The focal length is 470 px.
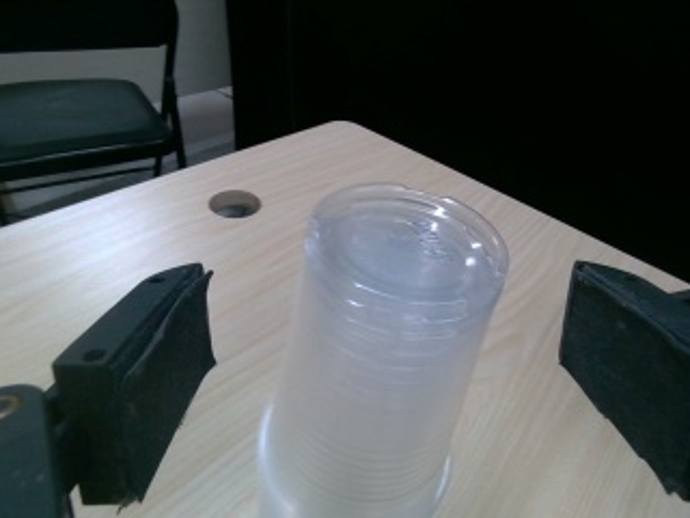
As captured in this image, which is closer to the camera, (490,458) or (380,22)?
(490,458)

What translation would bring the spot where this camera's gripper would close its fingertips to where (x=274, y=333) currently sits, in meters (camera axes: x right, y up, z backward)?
(-0.058, -0.045, -0.218)

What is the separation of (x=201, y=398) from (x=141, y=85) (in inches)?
54.40

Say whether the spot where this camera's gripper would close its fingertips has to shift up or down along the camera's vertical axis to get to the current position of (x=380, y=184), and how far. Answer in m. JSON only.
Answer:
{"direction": "up", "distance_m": 0.089}

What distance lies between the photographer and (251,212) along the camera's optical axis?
0.443m

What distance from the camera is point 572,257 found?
17.93 inches

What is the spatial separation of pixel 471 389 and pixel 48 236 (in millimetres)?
351

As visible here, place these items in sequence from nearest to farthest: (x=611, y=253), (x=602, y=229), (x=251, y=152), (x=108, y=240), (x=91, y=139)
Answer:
(x=108, y=240) < (x=611, y=253) < (x=251, y=152) < (x=602, y=229) < (x=91, y=139)

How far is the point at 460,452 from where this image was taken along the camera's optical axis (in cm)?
28.0

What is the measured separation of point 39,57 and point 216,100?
72.0 cm

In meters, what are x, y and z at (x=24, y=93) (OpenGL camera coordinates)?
(-0.747, 0.385, -1.077)

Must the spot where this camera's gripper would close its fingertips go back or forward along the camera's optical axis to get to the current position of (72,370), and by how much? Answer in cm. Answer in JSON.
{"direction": "back", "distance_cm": 5.1}

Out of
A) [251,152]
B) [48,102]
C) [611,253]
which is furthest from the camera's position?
[48,102]

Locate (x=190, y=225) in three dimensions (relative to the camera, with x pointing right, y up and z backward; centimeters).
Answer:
(-13.7, 3.0, -41.5)

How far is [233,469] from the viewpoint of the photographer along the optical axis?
253 mm

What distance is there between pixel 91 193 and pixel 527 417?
149.8cm

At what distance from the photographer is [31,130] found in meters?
0.961

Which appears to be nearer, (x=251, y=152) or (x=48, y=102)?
(x=251, y=152)

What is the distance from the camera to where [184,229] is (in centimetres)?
41.0

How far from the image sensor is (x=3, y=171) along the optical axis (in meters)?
0.894

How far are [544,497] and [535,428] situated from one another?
0.045 metres

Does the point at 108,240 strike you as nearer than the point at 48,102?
Yes

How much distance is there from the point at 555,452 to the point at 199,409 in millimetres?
219

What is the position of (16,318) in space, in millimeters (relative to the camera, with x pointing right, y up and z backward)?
(-221, -40, -310)

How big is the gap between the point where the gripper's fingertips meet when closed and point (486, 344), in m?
0.263

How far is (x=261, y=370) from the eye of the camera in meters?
0.306

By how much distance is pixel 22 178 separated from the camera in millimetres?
922
